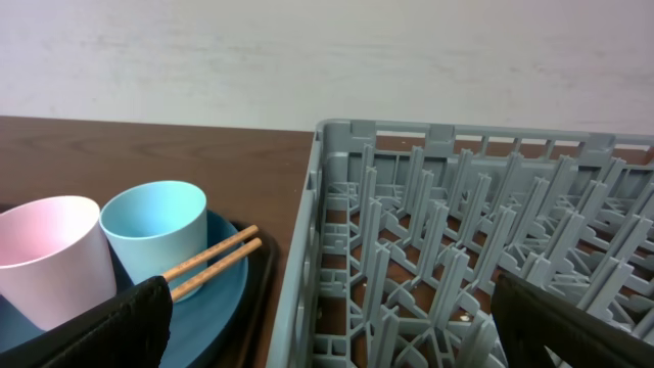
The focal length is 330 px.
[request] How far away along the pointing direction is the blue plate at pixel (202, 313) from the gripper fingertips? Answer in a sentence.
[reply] I'd say 132 millimeters.
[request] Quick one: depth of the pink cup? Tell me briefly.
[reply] Somewhere near 222 millimeters.
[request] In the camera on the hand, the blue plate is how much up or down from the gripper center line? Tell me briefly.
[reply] Looks like 142 millimeters down.
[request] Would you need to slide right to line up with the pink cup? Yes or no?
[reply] no
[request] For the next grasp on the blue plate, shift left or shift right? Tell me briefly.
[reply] Left.
